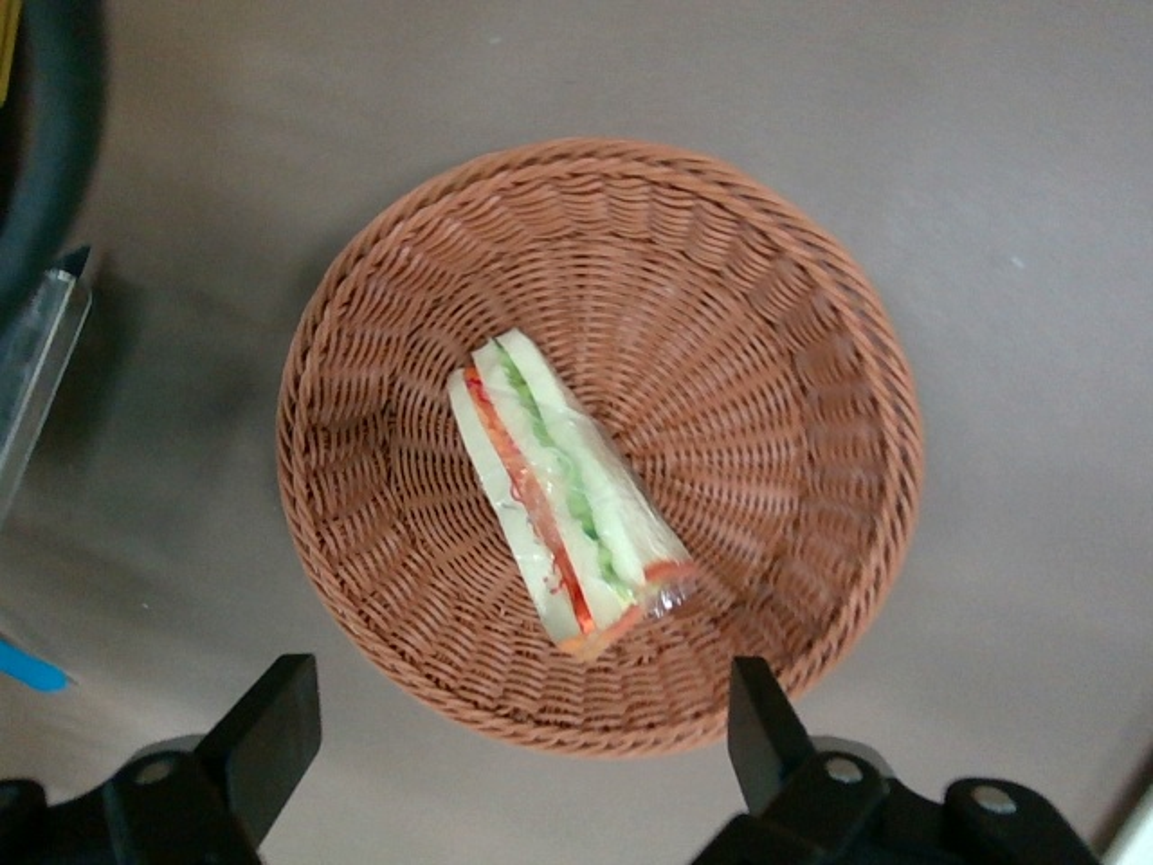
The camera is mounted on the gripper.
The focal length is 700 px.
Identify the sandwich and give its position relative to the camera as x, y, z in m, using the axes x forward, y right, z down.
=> 0.275, -0.007, 0.021
